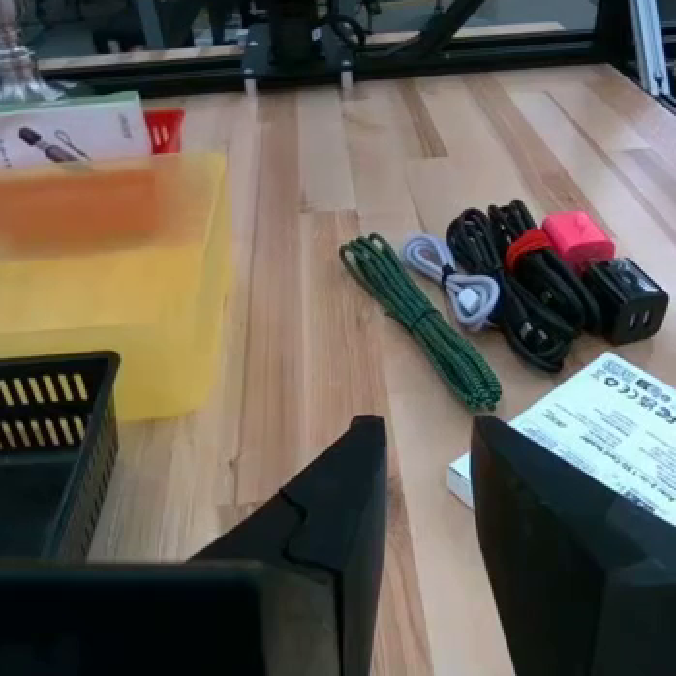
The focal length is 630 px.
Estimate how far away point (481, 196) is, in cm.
49.7
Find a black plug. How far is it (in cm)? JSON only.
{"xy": [632, 299], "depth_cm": 33.5}
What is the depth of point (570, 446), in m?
0.281
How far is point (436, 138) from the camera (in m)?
0.587
